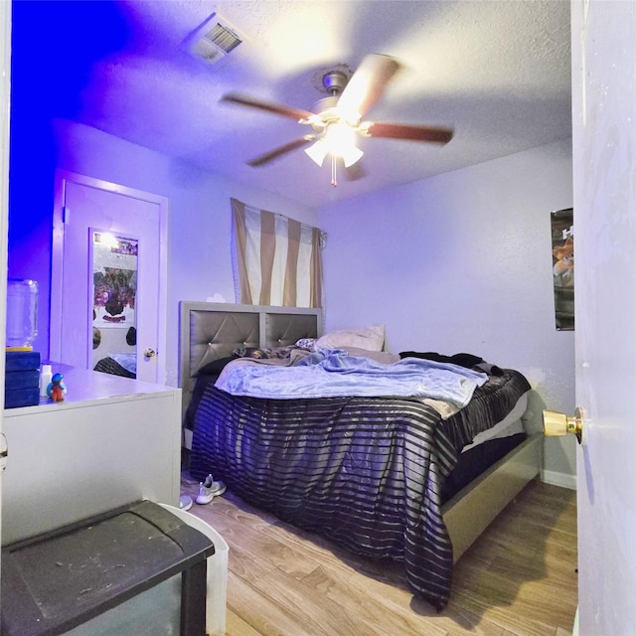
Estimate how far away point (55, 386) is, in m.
1.022
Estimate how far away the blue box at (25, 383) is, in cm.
91.3
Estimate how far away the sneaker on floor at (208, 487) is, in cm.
227.5
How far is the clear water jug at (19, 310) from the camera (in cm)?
159.7
